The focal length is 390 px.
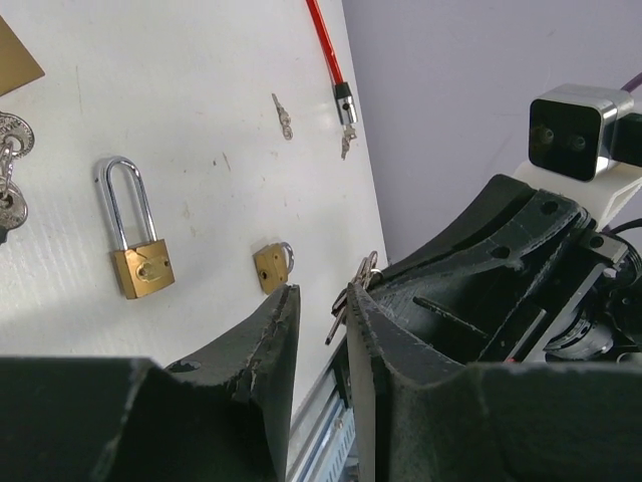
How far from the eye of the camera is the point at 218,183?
0.958ft

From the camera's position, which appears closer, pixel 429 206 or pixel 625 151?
pixel 625 151

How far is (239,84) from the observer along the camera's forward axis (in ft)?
1.10

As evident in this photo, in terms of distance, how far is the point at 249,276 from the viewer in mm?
316

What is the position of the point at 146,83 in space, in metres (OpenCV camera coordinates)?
(-0.106, -0.098, 0.237)

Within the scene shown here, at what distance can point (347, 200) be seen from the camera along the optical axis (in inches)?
23.13

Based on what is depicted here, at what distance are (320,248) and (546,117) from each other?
29.4 cm

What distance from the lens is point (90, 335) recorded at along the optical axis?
184 millimetres

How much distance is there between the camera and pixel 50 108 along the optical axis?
7.03 inches

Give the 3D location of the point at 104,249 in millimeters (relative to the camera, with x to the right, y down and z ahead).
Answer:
(-109, 2, 197)

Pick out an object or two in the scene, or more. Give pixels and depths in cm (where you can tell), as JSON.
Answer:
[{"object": "small brass padlock", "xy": [271, 267], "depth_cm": 32.7}, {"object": "key", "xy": [361, 273]}]

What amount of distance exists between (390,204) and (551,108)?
0.60 metres

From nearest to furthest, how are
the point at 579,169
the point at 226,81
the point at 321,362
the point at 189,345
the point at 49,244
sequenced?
the point at 49,244, the point at 579,169, the point at 189,345, the point at 226,81, the point at 321,362

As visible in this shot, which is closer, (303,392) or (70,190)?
(70,190)

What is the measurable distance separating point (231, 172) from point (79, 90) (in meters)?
0.13

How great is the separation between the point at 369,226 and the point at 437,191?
178mm

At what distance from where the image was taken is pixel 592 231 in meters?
0.19

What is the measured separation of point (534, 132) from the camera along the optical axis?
21.8cm
